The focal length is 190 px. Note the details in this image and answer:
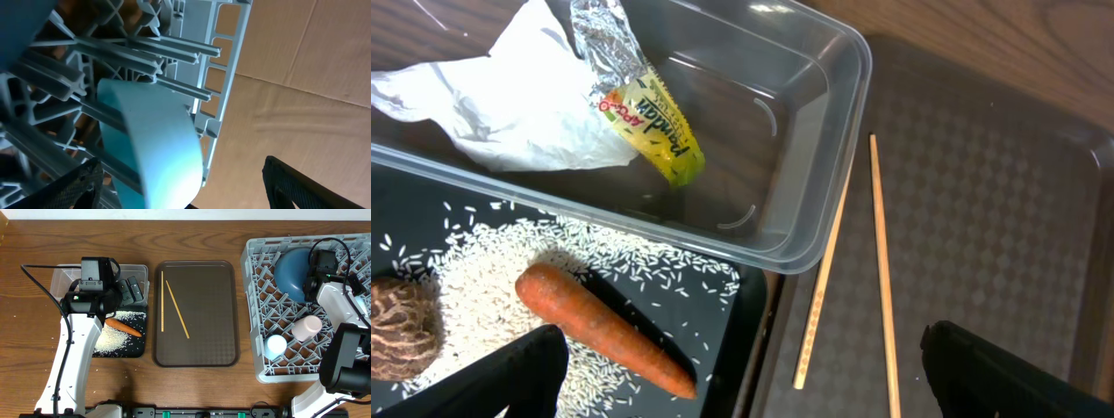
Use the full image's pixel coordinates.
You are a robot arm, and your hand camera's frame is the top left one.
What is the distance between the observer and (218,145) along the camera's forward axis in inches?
18.74

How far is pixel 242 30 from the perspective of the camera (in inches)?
9.18

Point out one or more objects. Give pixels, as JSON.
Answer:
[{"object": "pale bowl", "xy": [156, 133]}]

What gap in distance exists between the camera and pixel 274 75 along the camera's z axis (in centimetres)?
36.9

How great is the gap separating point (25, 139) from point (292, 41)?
15.54 inches

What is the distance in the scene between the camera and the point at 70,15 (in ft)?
0.457

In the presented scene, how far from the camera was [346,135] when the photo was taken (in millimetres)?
330

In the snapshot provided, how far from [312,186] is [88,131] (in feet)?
0.650

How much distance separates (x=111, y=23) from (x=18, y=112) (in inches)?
3.93

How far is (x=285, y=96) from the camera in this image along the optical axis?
14.48 inches

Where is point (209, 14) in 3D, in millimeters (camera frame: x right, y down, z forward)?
(33, -115, 242)

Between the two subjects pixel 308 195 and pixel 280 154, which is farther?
pixel 280 154

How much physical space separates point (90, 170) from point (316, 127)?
39.9 centimetres

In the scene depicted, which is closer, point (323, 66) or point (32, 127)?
point (32, 127)

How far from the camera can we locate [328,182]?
1.194 ft

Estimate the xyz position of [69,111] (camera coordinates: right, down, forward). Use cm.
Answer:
(-9.5, 0.7, 15.6)

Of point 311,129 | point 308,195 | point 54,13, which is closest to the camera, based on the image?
point 308,195

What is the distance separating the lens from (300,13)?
324mm
